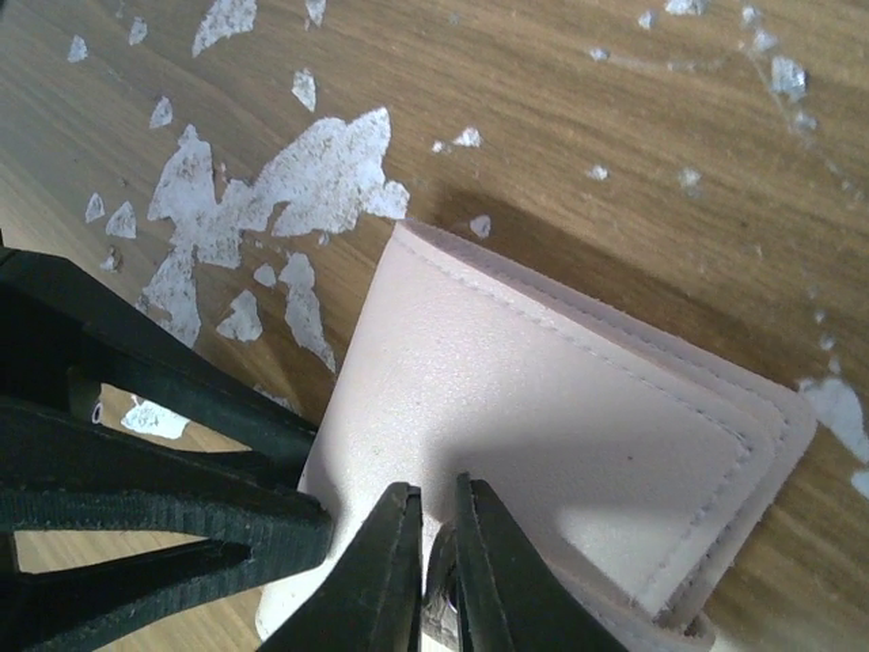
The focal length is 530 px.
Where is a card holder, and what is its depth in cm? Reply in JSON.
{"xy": [634, 451], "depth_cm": 8.2}
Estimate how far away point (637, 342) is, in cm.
8.8
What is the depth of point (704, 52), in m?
0.086
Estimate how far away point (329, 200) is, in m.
0.127
